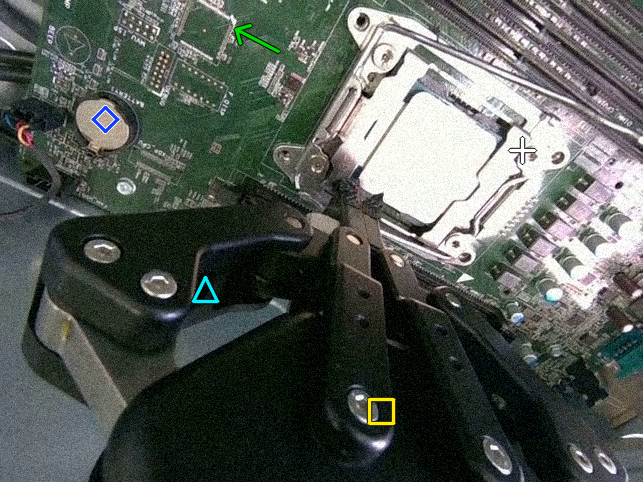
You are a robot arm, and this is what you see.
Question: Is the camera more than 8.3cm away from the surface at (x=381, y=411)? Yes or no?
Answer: No

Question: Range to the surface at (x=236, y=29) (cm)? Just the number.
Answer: 13.8

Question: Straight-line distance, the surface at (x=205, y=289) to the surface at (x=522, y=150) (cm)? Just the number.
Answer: 12.8

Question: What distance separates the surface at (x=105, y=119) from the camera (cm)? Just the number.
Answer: 14.9

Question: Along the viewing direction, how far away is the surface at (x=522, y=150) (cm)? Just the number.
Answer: 15.2

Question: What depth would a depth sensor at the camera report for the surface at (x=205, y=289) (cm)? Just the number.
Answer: 9.3

